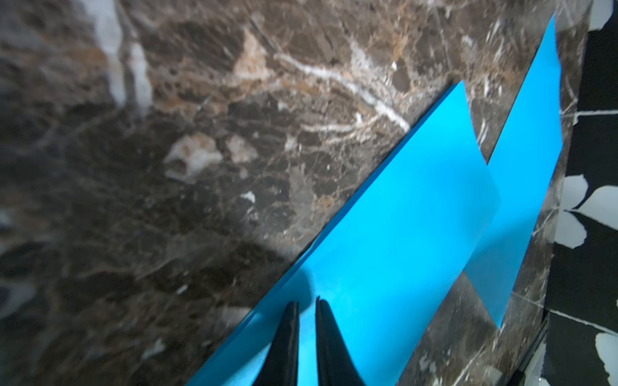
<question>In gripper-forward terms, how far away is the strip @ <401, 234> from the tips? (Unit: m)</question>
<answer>Close to 0.042 m.</answer>
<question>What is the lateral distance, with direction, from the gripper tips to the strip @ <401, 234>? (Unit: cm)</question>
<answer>Approximately 5.9 cm to the right.</answer>
